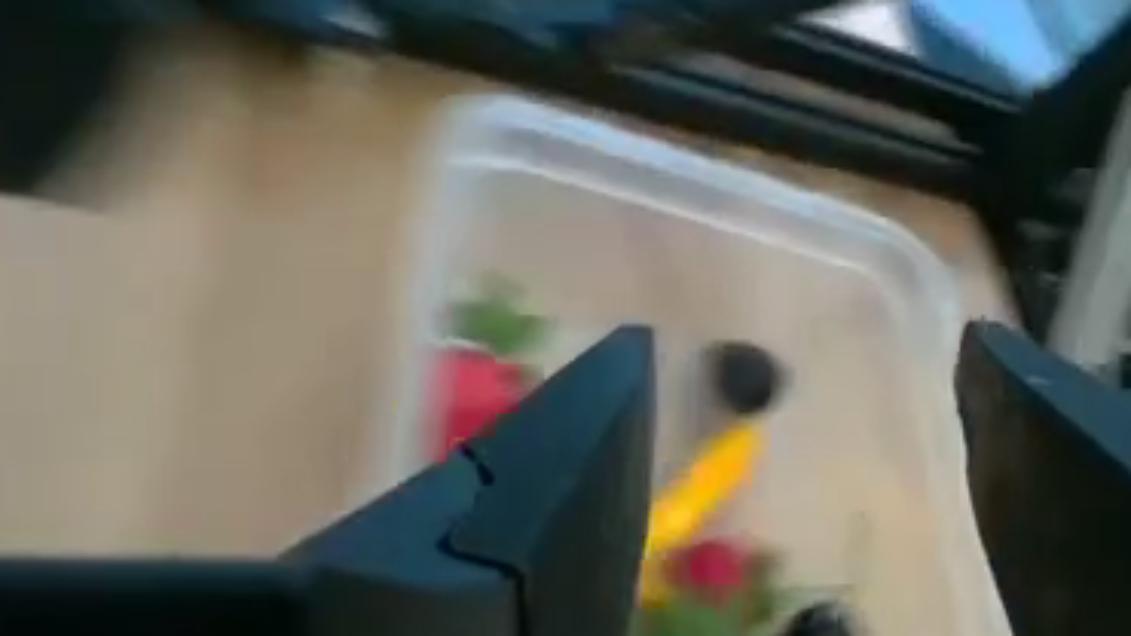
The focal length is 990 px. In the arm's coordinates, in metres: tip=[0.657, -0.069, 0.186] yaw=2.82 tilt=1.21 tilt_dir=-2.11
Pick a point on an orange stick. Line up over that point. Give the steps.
Orange stick: at (698, 478)
Spot straight below the gripper: below the image
Offset right in the image: about 0.073 m
Offset up in the image: about 0.082 m
Image right, in the arm's axes = (cos(yaw), sin(yaw)) = (cos(2.82), sin(2.82)) = (-0.949, 0.316)
Image up, in the arm's axes = (-sin(yaw), cos(yaw)) = (-0.316, -0.949)
Move = offset right * image right + offset up * image up = 0.073 * (-0.949, 0.316) + 0.082 * (-0.316, -0.949) = (-0.095, -0.055) m
New position = tip + move = (0.657, -0.069) + (-0.095, -0.055) = (0.562, -0.124) m
Length of the move = sqrt((-0.095)^2 + (-0.055)^2) = 0.110 m
Already lined up (within 0.02 m)? 0.110 >= 0.02, so no
